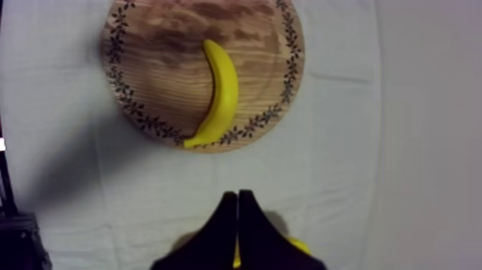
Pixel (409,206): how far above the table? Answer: 9.1 cm.
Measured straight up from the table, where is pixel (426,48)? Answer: 10.2 cm.
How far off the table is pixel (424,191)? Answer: 11.9 cm.
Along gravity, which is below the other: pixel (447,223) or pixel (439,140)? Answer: Pixel (439,140).
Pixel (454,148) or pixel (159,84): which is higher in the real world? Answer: Pixel (454,148).
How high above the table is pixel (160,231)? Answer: 0.0 cm.
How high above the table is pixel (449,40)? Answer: 15.1 cm.
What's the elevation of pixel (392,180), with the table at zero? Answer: 4.0 cm.
